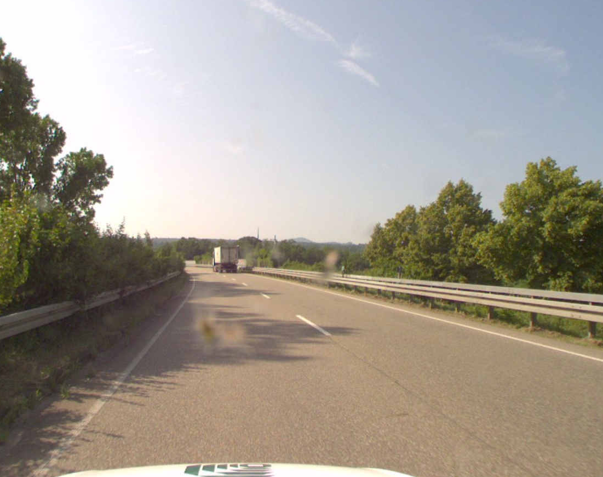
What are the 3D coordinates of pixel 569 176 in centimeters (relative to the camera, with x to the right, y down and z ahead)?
(1431, -319, 3110)

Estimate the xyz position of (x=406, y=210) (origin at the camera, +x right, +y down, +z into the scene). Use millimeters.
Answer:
(11660, -2991, 61149)

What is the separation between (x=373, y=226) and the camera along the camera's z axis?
207 ft

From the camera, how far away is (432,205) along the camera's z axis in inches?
1867

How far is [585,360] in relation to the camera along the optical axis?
8.78 metres

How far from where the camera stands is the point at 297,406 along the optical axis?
5656 millimetres

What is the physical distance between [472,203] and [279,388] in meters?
42.1

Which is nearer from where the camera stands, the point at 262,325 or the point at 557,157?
the point at 262,325

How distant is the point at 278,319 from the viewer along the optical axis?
1423 cm

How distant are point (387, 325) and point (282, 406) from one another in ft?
26.0

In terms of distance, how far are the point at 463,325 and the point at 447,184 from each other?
117 feet

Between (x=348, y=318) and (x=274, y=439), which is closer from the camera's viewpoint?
(x=274, y=439)

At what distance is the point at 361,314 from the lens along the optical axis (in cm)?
1575

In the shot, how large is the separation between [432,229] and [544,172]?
12.8 metres

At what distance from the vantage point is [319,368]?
7.68 metres

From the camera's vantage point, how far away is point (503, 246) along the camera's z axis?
31322mm

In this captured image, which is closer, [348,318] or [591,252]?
[348,318]

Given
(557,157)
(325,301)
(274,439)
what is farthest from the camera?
(557,157)

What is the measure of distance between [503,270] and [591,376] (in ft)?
83.6

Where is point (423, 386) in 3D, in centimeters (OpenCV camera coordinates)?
(149, 178, 666)

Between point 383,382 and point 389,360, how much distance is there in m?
1.57

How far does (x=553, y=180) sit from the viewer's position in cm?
3309

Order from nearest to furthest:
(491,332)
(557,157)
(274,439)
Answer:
(274,439) < (491,332) < (557,157)
